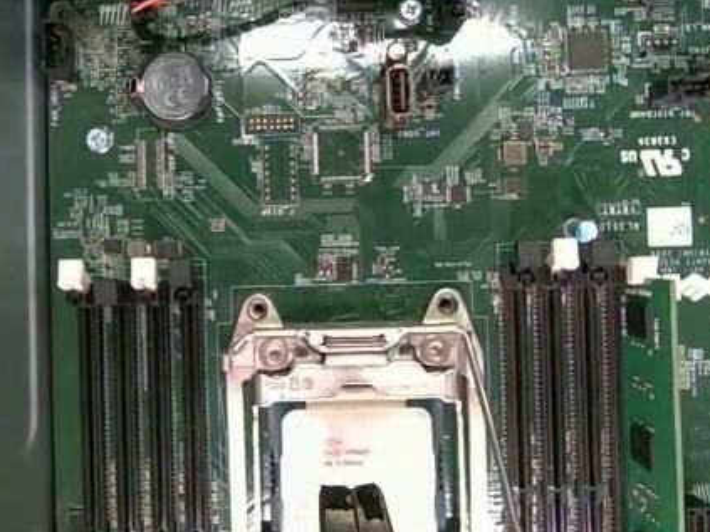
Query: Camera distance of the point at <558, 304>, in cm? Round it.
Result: 20
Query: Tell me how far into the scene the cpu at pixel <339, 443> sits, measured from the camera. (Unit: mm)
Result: 191
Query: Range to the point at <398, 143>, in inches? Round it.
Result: 8
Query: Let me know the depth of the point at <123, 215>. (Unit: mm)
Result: 195
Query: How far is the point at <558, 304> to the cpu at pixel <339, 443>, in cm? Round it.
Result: 7
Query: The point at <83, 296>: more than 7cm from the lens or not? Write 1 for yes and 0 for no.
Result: 1
